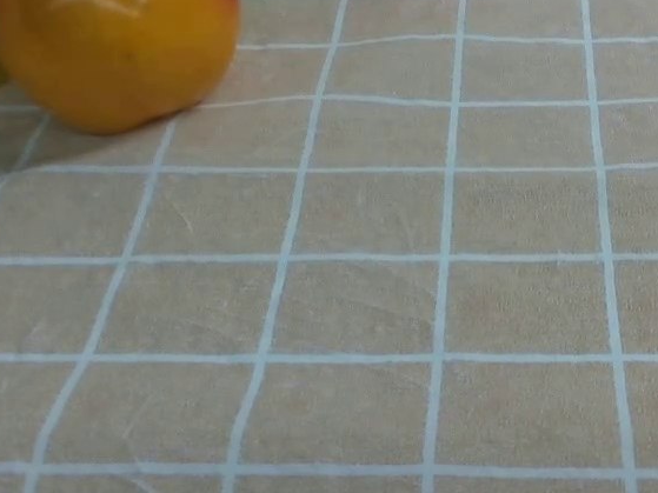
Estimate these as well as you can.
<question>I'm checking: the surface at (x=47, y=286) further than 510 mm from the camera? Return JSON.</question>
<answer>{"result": false}</answer>
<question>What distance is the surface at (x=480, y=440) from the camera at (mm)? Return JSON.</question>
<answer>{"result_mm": 270}</answer>
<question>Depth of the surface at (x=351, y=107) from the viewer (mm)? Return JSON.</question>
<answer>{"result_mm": 384}</answer>
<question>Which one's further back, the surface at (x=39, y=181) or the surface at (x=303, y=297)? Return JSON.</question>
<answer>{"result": "surface at (x=39, y=181)"}</answer>
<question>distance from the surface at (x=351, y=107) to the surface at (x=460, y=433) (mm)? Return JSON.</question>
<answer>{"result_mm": 150}</answer>
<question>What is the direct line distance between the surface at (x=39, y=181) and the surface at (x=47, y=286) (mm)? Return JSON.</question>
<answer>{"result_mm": 53}</answer>
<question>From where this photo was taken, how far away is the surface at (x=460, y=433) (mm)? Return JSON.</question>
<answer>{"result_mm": 273}</answer>
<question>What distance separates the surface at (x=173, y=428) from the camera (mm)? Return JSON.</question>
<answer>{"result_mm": 287}</answer>
